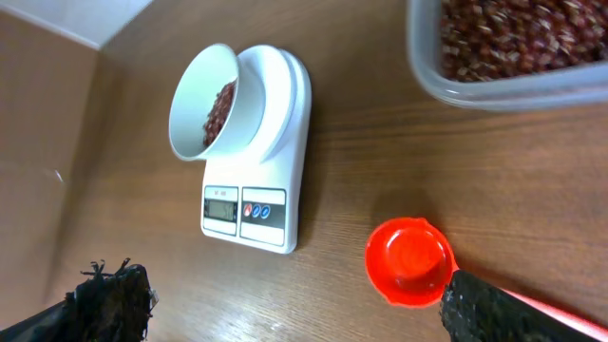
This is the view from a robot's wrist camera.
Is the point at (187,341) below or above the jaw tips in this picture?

below

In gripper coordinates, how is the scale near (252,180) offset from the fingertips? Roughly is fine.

left 5 centimetres, down 8 centimetres, forward 22 centimetres

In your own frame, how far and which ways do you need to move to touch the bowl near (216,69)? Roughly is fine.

left 10 centimetres, up 3 centimetres, forward 29 centimetres

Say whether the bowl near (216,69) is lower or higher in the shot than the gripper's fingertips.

higher

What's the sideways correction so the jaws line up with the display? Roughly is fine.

left 10 centimetres

